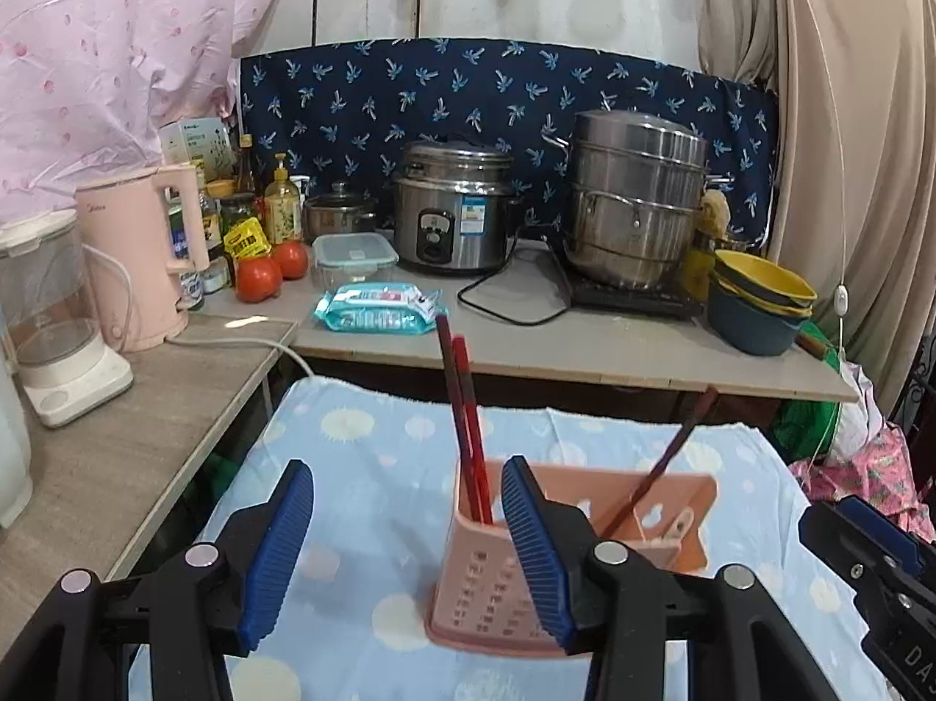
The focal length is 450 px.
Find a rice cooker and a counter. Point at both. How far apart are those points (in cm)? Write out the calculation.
Rice cooker: pixel (451, 210), depth ≈ 82.8 cm
Counter: pixel (551, 342), depth ≈ 68.4 cm
Difference across the image ≈ 28.8 cm
Depth difference = 82.8 − 68.4 = 14.4 cm
Straight-line distance = √(difference across the image² + depth difference²) = √(28.8² + 14.4²) = 32.2 cm
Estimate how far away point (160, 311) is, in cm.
57.5
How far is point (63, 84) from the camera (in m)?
0.463
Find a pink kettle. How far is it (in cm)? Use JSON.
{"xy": [138, 260], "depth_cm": 52.1}
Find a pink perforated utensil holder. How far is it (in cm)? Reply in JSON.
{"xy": [486, 588], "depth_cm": 24.9}
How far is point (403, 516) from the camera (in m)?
0.399
